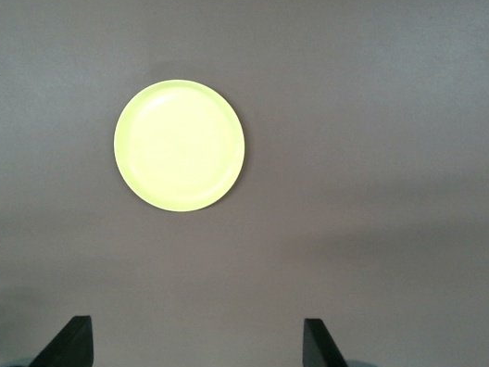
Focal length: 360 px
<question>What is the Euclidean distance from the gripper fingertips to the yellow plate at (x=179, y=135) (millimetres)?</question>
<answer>roughly 384 mm</answer>
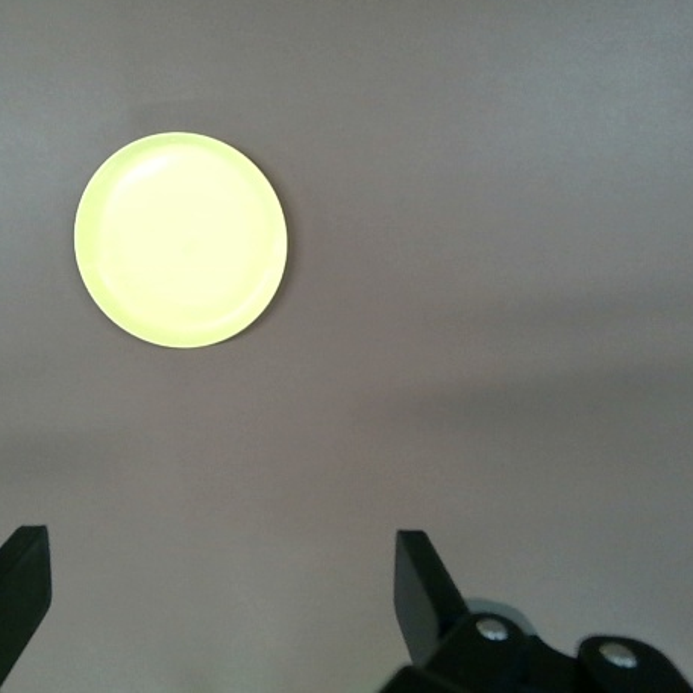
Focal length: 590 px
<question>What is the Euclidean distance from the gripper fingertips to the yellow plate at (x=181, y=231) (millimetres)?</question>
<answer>roughly 389 mm</answer>
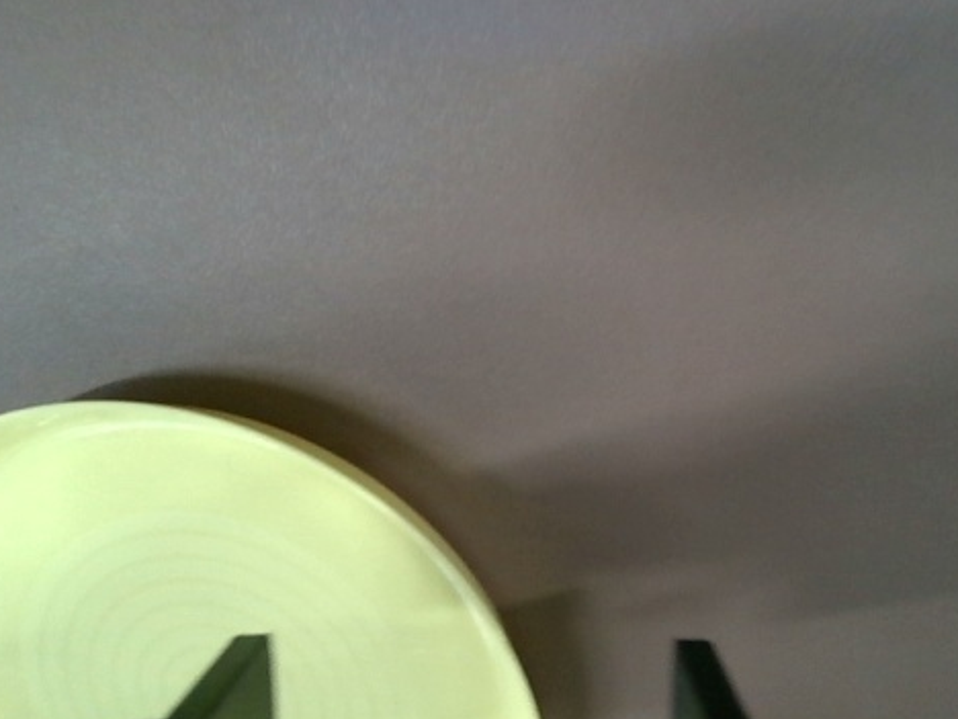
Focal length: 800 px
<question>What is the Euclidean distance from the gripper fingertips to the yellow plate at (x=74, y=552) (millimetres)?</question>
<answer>roughly 107 mm</answer>
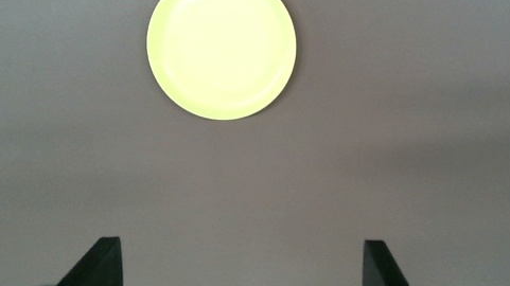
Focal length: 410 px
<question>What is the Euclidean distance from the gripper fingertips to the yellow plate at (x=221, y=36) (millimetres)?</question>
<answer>roughly 384 mm</answer>
